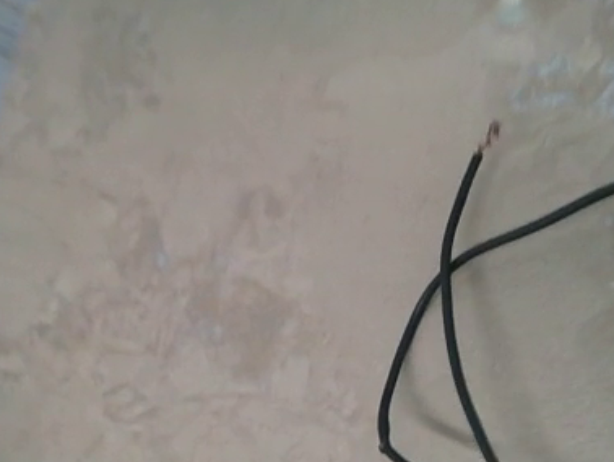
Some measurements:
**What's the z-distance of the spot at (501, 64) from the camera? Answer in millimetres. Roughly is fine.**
228 millimeters

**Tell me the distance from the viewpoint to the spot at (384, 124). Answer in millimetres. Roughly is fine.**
255 millimeters

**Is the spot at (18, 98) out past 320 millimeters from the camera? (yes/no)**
yes

